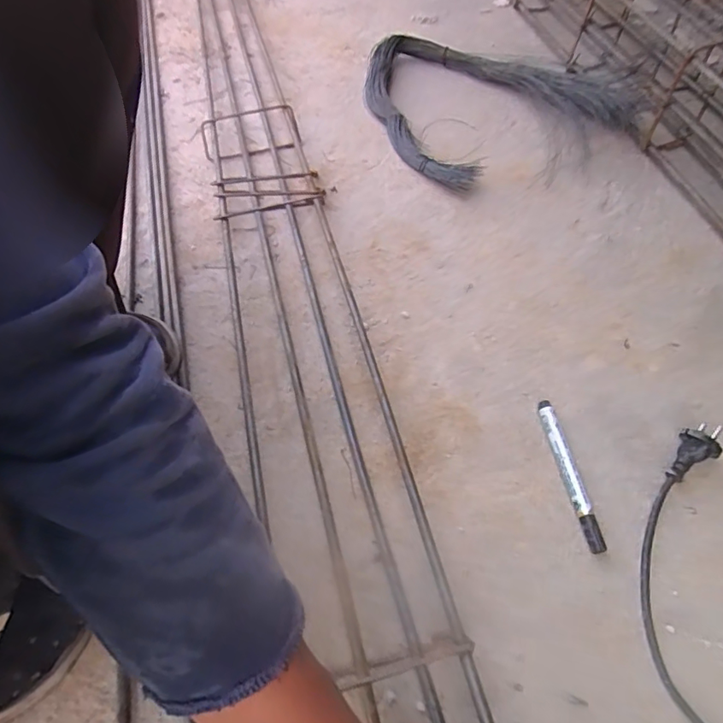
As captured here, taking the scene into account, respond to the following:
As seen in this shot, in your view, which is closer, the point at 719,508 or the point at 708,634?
the point at 708,634

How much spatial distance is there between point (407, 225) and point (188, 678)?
56.4 cm

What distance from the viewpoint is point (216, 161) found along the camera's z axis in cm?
76.1

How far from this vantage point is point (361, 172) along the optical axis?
2.445 feet

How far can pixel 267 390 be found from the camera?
0.566 metres

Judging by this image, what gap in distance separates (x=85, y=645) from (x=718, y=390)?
0.646m

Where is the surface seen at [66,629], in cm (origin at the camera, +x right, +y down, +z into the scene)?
(-24.2, 21.7, 44.0)

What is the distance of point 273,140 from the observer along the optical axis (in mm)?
793

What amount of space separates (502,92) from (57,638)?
0.909 meters

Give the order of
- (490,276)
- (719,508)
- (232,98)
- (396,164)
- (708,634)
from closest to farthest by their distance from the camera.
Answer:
1. (708,634)
2. (719,508)
3. (490,276)
4. (396,164)
5. (232,98)

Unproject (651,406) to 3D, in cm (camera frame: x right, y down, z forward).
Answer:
(30.0, 4.4, 53.2)

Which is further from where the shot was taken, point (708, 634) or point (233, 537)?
point (708, 634)

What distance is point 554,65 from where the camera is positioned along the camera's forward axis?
798mm

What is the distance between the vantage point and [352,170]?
0.747m

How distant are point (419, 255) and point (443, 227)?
6.0 cm

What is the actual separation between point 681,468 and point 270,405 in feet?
1.333

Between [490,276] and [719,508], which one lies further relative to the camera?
[490,276]

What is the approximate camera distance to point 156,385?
0.873ft

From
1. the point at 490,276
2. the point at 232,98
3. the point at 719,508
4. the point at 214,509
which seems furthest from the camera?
the point at 232,98

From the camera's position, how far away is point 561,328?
0.587 metres

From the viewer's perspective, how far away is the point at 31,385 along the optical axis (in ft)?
0.749

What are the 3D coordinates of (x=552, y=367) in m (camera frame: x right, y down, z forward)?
(0.210, 0.004, 0.562)

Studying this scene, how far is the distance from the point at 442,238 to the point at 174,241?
360 millimetres
